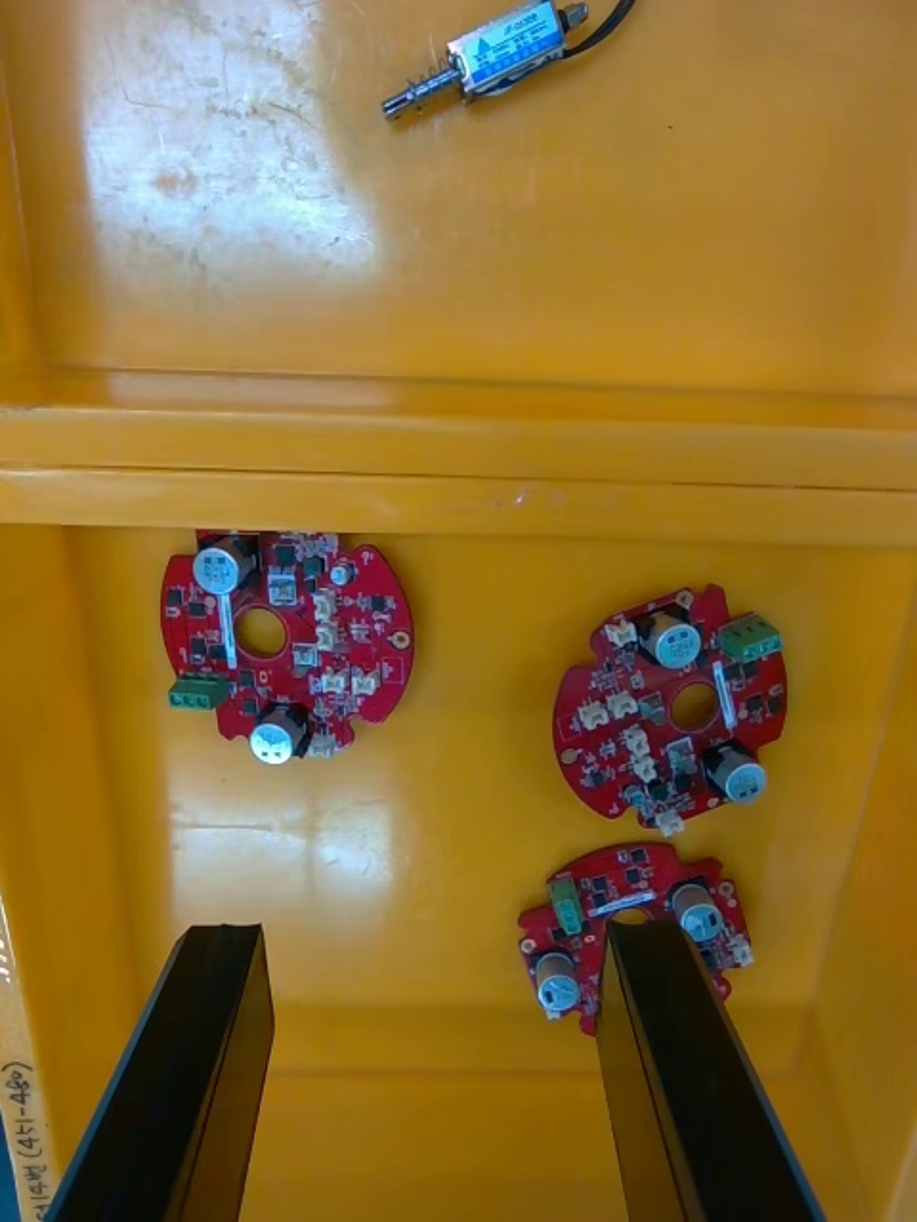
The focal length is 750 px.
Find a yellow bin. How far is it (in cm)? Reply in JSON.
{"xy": [682, 294], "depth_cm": 23.6}
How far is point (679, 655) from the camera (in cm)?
24.8
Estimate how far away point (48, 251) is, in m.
0.23
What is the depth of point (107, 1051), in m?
0.30
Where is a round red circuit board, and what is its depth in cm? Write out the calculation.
Position in the image: (344, 634)
Endpoints: (164, 641), (412, 646)
Size in pixels = √((412 - 164)² + (646 - 641)²) = 248 px
Real size ≈ 9.0 cm
Depth = focal length · real size / size in pixels = 750 · 9.0 / 248 = 27.2 cm
